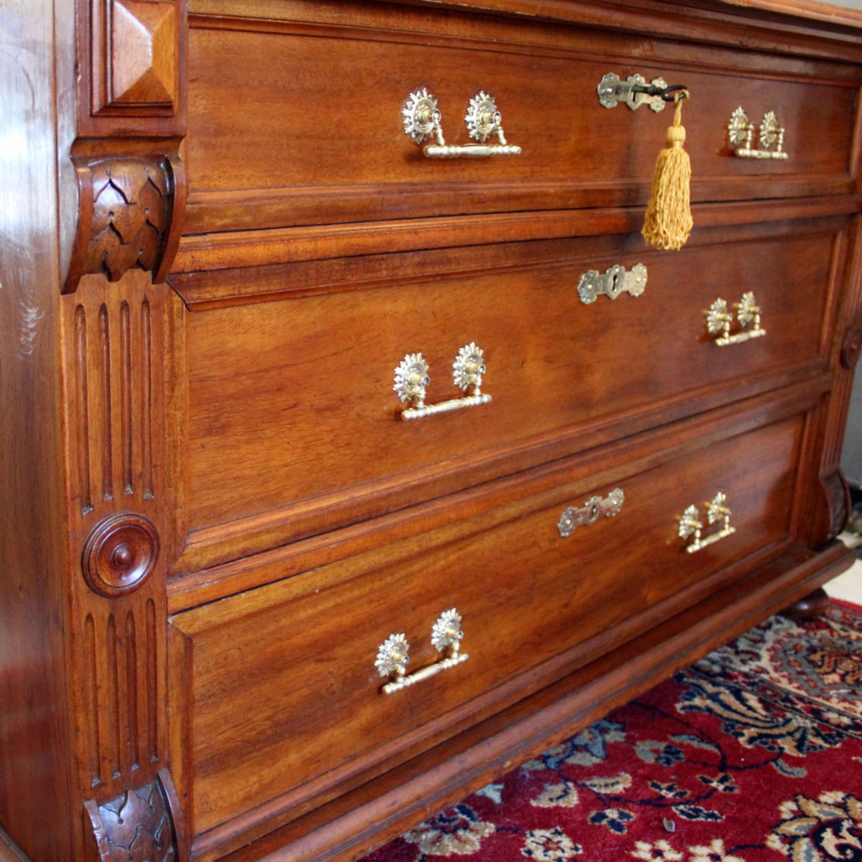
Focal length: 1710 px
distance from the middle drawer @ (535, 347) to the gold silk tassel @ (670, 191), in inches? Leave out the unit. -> 8.5
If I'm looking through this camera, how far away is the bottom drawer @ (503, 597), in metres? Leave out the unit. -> 1.842
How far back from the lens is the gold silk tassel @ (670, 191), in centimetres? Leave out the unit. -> 178.3
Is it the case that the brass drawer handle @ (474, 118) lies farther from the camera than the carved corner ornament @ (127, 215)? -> Yes
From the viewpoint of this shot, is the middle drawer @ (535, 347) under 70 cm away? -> No
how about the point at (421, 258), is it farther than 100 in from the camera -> No
